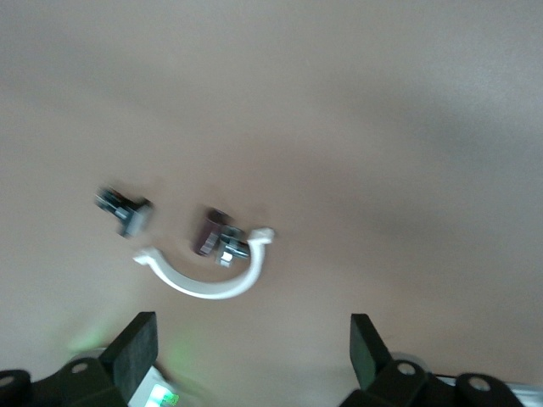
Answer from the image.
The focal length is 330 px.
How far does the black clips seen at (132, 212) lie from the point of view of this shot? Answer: 42cm
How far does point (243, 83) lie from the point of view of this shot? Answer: 35cm
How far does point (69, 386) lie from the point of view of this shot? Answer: 10cm
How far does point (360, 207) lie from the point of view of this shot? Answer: 41cm
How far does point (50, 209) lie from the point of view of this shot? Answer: 46cm
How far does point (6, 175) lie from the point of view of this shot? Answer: 44cm
